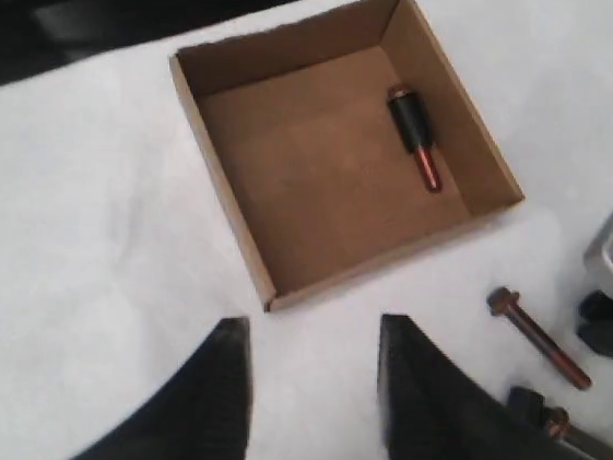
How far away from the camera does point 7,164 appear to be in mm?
318

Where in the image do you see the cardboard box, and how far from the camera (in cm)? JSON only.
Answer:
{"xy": [220, 179], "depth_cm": 27.8}

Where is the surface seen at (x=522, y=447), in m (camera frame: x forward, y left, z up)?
(0.070, -0.027, -0.027)

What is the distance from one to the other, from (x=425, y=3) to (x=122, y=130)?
0.227 metres

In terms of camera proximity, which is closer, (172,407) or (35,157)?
(172,407)

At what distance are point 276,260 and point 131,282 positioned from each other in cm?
8.2

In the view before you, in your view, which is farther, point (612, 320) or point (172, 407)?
point (612, 320)

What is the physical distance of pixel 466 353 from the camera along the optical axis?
31.4 centimetres

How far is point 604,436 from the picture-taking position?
30.9 centimetres

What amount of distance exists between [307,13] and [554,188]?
20.2 centimetres

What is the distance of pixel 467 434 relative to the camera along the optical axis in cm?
7.3

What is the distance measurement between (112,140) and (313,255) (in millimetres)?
141

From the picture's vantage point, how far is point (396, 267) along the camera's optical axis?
0.324 m

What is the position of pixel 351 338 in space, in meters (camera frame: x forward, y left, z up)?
(0.310, -0.025, -0.061)

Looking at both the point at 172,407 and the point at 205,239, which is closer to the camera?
the point at 172,407

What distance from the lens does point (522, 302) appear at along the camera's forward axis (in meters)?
0.326

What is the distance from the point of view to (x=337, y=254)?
32.2 centimetres

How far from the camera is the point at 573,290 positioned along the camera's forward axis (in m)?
0.331
